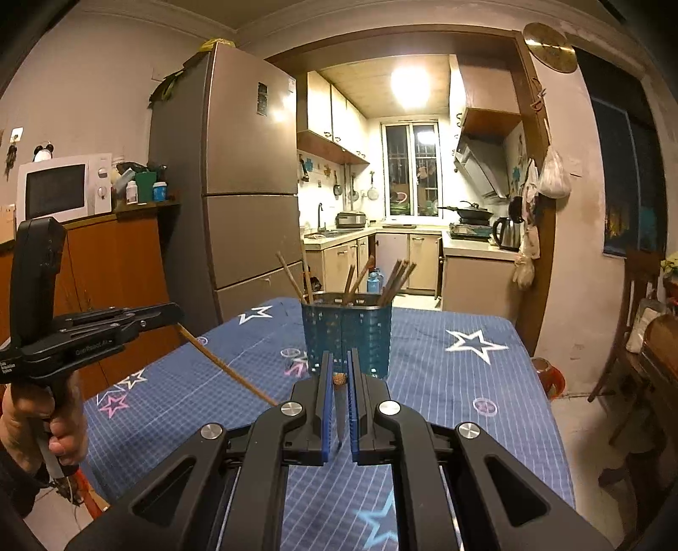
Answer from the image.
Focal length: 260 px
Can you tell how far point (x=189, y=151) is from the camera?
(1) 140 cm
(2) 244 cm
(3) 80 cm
3
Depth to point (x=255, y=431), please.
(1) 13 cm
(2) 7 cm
2
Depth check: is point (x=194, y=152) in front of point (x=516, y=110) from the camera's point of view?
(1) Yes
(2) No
1
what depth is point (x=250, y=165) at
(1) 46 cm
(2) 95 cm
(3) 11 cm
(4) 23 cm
2
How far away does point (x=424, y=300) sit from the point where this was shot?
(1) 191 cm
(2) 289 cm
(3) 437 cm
2
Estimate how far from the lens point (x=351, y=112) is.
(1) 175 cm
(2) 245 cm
2
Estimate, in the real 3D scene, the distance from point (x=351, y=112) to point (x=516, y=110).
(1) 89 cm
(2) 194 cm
2
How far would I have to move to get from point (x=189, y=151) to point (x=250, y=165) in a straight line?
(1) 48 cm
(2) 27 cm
2
